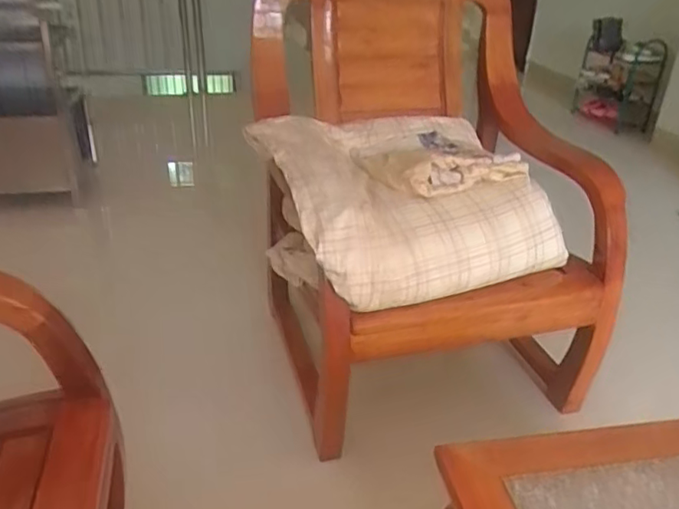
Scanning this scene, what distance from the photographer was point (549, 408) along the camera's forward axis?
1346 millimetres

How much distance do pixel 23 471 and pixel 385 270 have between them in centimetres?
59.0

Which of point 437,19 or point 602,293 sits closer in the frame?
point 602,293

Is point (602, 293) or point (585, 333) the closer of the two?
point (602, 293)

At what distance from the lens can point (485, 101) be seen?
1.44 meters

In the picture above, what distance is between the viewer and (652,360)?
2.21 m

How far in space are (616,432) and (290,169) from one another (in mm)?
776

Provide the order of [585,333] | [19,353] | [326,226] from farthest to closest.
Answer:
1. [585,333]
2. [326,226]
3. [19,353]

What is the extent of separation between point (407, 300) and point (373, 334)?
0.281ft

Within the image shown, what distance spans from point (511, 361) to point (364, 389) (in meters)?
0.34

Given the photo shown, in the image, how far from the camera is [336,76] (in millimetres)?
1289

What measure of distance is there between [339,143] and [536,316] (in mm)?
557

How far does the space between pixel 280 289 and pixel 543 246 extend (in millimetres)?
701

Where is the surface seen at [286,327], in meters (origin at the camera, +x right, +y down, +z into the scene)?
(-0.147, 0.203, 1.660)

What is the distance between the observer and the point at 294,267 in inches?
46.62

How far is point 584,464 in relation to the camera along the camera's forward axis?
69.7 centimetres

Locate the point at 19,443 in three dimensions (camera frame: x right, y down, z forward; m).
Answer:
(-0.421, 0.249, 0.789)

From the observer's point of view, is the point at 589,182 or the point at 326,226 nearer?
the point at 326,226

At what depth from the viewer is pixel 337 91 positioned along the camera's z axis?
138.6 cm

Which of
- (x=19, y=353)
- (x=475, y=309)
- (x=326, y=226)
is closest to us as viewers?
(x=19, y=353)

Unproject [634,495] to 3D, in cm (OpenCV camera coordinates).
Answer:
(32.7, 26.7, 66.5)

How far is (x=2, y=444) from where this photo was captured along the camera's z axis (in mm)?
784

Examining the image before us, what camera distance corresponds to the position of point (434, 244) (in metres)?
1.06
